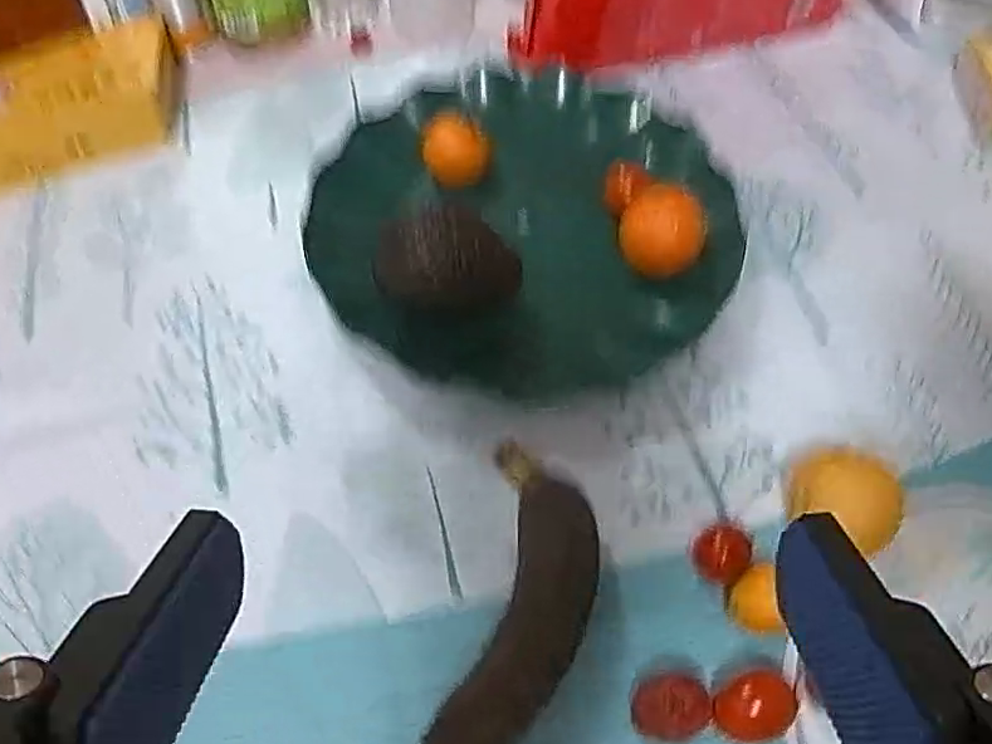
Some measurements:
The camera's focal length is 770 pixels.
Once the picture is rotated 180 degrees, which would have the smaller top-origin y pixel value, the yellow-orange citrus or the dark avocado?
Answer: the yellow-orange citrus
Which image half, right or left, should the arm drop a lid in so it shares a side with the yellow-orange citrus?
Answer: right
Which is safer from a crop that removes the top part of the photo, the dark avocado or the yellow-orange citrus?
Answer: the yellow-orange citrus
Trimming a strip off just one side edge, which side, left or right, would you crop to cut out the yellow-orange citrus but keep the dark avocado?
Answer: right
